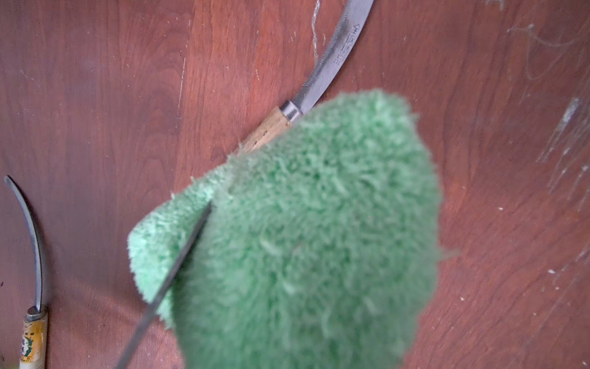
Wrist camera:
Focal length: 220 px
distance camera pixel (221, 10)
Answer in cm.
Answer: I'd estimate 15.9 centimeters.
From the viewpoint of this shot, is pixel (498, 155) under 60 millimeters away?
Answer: no
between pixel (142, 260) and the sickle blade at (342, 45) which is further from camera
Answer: It would be the sickle blade at (342, 45).
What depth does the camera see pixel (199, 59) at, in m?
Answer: That's 0.170 meters.
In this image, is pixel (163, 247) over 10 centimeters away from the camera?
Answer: no
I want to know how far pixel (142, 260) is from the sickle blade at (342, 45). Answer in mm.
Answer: I'd say 147 millimeters.
